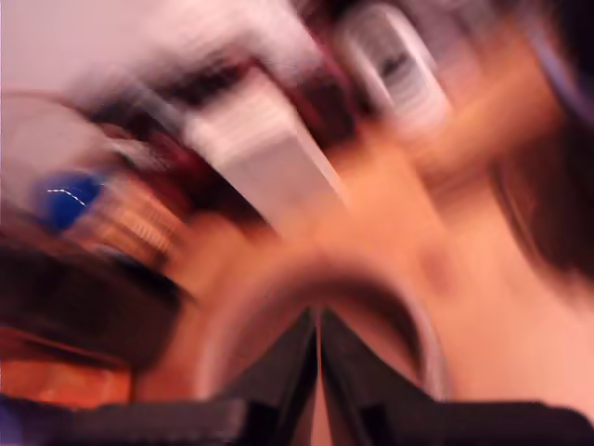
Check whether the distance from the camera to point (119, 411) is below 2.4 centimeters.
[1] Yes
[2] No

2

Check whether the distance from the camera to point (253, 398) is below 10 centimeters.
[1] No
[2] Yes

2

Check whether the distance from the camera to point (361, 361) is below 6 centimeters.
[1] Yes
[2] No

2

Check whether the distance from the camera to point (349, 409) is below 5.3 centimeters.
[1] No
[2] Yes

1

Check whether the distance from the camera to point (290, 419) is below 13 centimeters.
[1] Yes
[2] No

1

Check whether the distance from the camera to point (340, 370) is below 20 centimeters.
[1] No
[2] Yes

2

